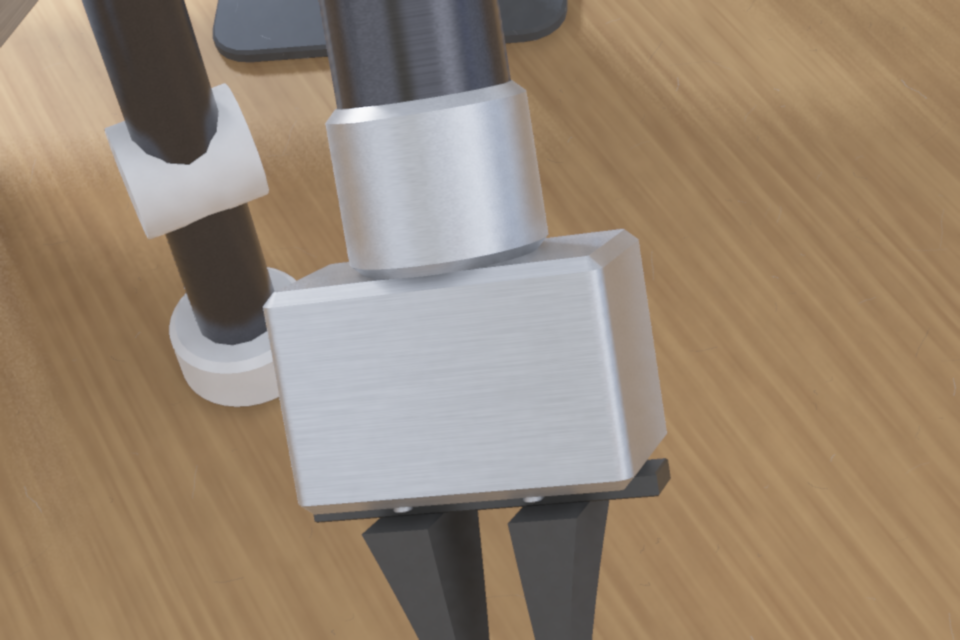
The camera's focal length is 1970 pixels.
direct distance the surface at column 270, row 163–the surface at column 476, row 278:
0.693 m
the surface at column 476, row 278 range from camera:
0.470 m
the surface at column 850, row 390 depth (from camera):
0.987 m
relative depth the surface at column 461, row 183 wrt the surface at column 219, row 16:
-0.759 m
